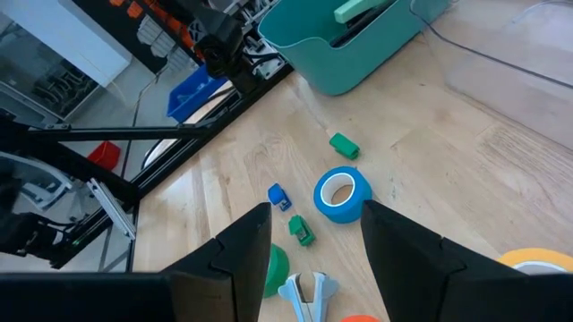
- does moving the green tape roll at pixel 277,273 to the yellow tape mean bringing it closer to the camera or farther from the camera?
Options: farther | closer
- closer
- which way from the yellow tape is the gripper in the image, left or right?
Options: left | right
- left
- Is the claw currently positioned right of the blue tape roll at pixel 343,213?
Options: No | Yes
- No
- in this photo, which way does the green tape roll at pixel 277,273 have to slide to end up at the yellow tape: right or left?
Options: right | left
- right
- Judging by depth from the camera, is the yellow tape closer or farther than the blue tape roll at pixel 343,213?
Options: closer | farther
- closer
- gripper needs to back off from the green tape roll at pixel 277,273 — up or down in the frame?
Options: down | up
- up
